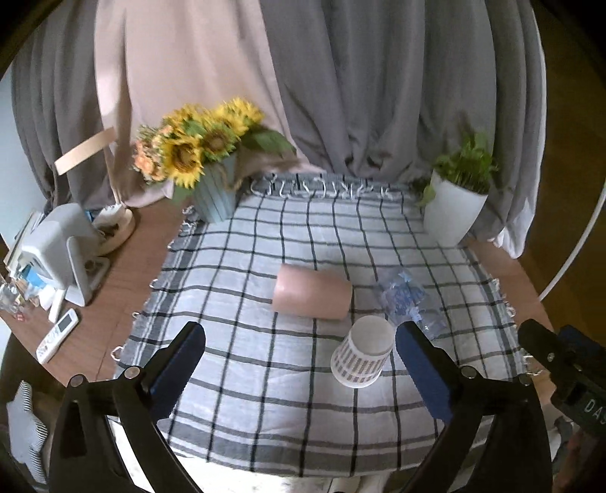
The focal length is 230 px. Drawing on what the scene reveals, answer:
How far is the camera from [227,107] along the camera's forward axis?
1.281 feet

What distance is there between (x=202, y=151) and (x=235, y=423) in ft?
1.323

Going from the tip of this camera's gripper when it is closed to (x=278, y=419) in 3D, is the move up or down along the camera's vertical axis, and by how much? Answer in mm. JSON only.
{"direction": "down", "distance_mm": 168}

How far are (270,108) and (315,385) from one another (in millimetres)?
561

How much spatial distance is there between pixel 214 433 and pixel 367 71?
0.701 meters

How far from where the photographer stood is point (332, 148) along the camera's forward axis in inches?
20.87

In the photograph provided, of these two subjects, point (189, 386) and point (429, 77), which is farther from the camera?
point (429, 77)

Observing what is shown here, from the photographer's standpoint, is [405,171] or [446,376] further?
[405,171]

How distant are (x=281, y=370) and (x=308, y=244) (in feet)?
0.848

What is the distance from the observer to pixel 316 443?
216 millimetres

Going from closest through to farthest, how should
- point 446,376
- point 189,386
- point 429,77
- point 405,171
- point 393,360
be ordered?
point 446,376 → point 189,386 → point 393,360 → point 429,77 → point 405,171

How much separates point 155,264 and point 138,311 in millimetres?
122

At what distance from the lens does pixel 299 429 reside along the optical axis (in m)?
0.230

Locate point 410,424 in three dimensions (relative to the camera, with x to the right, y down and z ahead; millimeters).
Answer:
(146, 220, 222)

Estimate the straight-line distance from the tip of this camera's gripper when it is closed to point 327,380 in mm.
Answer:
201

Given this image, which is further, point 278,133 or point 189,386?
point 278,133

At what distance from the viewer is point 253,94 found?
1.402ft

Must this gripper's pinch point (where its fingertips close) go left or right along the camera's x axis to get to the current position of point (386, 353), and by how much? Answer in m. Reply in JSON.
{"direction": "right", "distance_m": 0.092}

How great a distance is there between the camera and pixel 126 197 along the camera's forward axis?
58.7cm

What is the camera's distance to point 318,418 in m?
0.241

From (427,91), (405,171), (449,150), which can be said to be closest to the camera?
(427,91)

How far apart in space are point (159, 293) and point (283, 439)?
32.2 cm

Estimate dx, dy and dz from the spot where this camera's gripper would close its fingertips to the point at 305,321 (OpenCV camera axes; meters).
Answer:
(0.008, 0.062, 0.215)

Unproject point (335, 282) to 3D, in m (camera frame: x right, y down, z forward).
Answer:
(0.050, 0.035, 0.324)

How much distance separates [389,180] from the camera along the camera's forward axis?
56.7 cm

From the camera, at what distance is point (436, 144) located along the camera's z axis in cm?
48.1

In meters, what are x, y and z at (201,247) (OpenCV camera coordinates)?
(-0.209, -0.022, 0.463)
